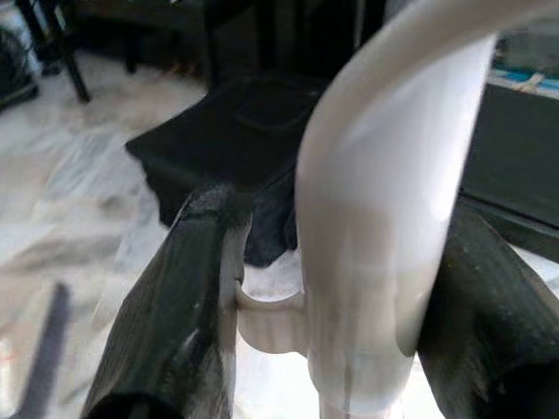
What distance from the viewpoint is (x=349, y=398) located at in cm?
8.6

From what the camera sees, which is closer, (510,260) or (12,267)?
(510,260)

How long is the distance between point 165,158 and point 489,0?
847 mm

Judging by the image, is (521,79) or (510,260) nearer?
(510,260)

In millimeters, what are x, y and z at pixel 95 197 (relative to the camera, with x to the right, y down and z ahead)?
(-515, -34, 1133)

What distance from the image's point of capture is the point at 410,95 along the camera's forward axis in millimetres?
69

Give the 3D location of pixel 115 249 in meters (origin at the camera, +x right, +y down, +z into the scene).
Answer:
(-0.406, 0.097, 1.000)

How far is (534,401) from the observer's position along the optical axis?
2.86 inches

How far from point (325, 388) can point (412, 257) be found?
43 mm

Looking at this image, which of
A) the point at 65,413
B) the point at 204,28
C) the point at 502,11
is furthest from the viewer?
the point at 204,28

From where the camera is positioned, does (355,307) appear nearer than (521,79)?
Yes

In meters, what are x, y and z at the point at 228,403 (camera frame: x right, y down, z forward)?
(-0.009, 0.035, 0.075)

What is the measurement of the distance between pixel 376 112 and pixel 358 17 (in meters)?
0.996

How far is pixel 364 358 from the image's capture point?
0.077 metres

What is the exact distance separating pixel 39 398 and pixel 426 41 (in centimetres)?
93.8

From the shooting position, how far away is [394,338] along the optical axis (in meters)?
0.074

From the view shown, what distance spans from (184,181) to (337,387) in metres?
0.772

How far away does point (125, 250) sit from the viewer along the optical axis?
0.997 metres

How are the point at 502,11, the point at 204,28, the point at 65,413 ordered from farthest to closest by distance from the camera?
the point at 204,28 > the point at 65,413 > the point at 502,11

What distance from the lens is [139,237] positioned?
1.024m

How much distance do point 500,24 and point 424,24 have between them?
0.44 inches

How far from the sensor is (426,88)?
6.7 cm

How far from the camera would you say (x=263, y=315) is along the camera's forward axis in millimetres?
89
